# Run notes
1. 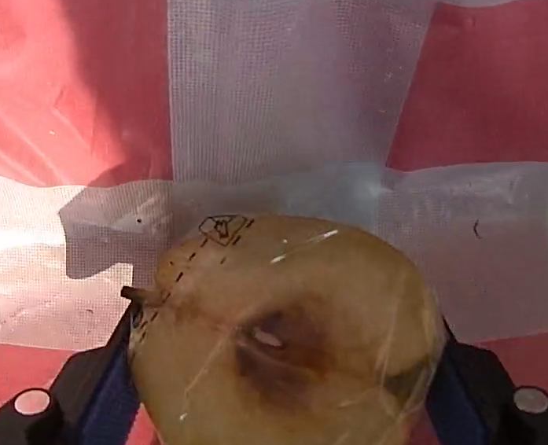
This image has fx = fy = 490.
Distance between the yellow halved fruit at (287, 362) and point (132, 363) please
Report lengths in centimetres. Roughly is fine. Roughly 3 centimeters in a straight line.
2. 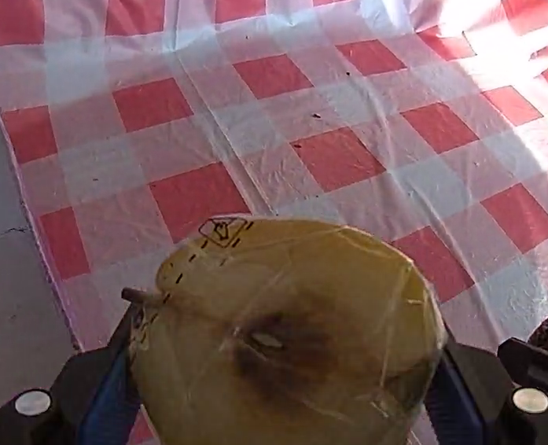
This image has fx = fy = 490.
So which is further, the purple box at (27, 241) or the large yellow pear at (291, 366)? The purple box is the more distant one.
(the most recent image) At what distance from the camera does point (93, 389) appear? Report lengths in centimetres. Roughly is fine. 8 centimeters.
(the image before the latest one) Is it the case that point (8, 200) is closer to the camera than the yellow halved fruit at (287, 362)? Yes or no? No
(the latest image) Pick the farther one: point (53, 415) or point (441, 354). That would be point (441, 354).
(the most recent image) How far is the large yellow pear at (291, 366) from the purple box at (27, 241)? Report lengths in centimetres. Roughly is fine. Roughly 25 centimeters in a straight line.
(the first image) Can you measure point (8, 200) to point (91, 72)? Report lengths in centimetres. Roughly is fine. I'd say 5 centimeters.
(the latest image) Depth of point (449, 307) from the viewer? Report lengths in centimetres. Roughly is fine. 30 centimeters.
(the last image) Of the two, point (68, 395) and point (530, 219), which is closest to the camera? Point (68, 395) is closer.
